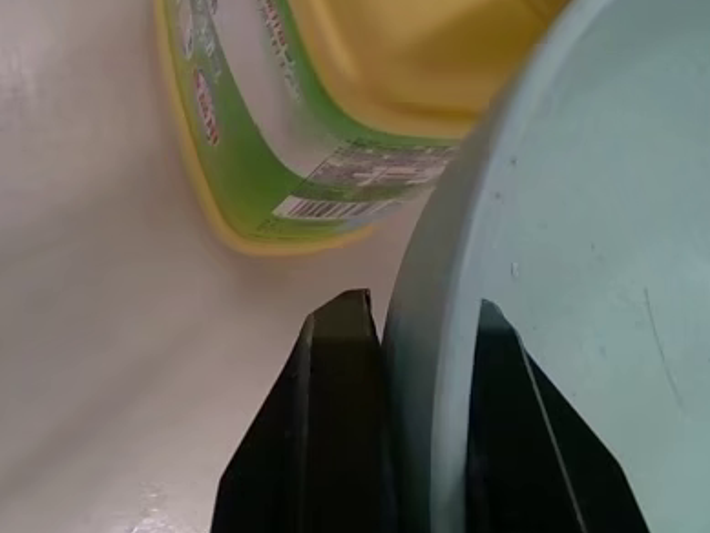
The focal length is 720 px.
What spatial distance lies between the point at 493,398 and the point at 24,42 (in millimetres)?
212

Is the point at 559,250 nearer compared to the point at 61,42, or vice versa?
the point at 559,250

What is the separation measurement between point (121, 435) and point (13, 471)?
0.099 feet

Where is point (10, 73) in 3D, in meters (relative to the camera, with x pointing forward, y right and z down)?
(0.222, -0.107, -0.060)

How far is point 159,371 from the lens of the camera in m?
0.224

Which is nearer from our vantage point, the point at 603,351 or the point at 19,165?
the point at 603,351

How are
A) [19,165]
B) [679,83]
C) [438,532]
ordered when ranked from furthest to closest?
[19,165] > [679,83] > [438,532]

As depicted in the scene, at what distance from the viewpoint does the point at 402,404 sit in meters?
0.071

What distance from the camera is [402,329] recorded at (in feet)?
0.248

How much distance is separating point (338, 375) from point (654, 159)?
3.19 inches

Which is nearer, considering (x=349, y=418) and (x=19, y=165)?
(x=349, y=418)

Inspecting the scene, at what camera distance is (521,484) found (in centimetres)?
6.1

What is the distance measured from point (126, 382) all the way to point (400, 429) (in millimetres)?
168

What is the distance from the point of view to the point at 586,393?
126mm

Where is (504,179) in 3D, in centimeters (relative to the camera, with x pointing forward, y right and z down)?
(6.7, 1.4, -0.8)

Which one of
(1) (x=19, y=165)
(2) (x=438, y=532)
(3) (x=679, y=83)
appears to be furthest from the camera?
(1) (x=19, y=165)

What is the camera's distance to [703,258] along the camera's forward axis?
13.5 cm

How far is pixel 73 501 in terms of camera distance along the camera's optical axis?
210mm

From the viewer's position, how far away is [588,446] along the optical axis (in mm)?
65

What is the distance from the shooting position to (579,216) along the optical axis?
0.120 m

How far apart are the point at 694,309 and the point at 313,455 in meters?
0.101

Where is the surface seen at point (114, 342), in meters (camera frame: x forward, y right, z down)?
(0.221, -0.073, 0.023)
